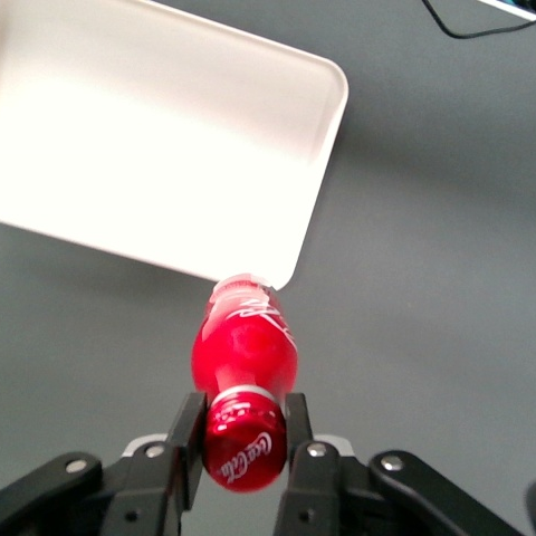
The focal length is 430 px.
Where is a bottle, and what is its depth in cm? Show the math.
Location: (243, 363)
Endpoints: (194, 383), (293, 383)
Size in pixels = 293 − 194 = 99 px
Real size ≈ 3.8 cm
Distance = focal length × real size ÷ size in pixels = 430 × 3.8 ÷ 99 = 16.5 cm
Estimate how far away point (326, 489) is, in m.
0.091
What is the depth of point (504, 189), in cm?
50.0
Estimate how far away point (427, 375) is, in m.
0.538
